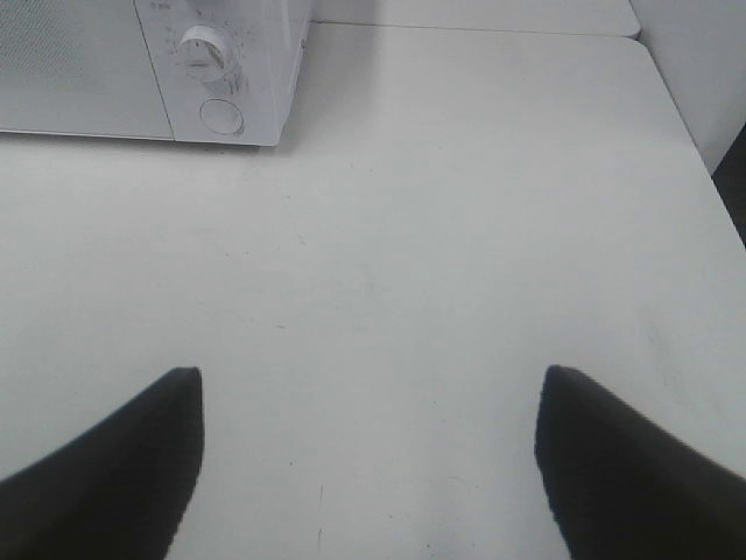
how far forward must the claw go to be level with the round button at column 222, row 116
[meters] 0.405
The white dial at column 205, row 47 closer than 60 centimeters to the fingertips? yes
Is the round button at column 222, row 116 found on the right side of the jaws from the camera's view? no
